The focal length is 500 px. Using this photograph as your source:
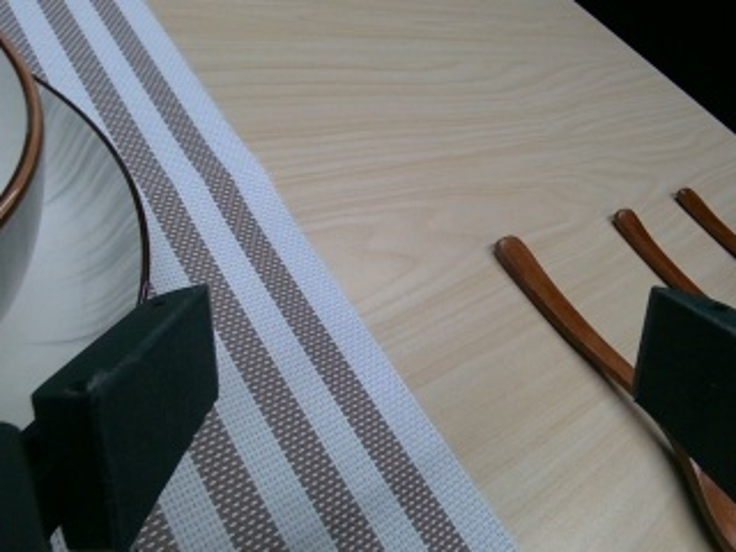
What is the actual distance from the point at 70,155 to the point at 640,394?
0.16m

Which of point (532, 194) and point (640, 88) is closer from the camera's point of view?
point (532, 194)

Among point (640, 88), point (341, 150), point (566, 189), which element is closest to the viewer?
point (341, 150)

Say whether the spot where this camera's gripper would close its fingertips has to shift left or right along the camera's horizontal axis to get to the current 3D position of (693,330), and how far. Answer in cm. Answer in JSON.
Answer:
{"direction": "right", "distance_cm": 4.1}

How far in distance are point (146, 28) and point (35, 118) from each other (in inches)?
7.38

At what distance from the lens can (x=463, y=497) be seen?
156mm

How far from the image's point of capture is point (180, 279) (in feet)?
0.56

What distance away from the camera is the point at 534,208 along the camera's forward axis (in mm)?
271

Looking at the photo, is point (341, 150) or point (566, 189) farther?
point (566, 189)

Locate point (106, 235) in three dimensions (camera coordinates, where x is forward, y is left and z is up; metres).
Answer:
(0.135, 0.070, 0.011)

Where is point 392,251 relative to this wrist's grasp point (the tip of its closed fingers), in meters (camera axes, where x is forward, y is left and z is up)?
(0.099, 0.002, 0.018)

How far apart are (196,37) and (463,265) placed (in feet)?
0.59

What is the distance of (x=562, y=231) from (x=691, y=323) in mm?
194

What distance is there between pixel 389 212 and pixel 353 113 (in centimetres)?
7.1

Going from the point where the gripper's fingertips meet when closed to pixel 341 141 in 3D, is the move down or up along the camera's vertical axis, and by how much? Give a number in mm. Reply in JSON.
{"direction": "up", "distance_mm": 74}

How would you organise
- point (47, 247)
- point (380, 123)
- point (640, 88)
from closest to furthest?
point (47, 247) < point (380, 123) < point (640, 88)

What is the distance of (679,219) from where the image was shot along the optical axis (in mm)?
324

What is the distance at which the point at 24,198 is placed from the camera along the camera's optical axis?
0.08m

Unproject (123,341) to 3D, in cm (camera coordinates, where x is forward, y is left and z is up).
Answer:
(7.1, 3.5, -0.9)

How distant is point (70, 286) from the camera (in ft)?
0.44

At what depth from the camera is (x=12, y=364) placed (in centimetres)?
12.3

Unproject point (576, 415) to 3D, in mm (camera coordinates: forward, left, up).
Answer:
(192, -81, -54)

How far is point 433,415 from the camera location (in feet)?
0.56

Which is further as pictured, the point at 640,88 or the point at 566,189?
the point at 640,88

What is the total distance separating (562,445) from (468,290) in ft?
0.23

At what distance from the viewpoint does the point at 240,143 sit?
8.65 inches

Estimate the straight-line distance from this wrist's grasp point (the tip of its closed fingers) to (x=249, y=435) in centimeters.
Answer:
6.9
